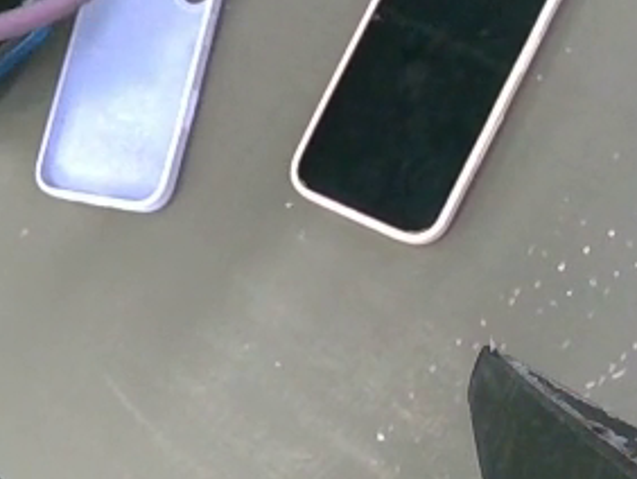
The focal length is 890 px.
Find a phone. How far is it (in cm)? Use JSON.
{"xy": [414, 107], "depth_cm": 38.6}
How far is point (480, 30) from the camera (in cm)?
38.3
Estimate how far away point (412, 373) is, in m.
0.375
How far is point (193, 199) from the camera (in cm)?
42.9
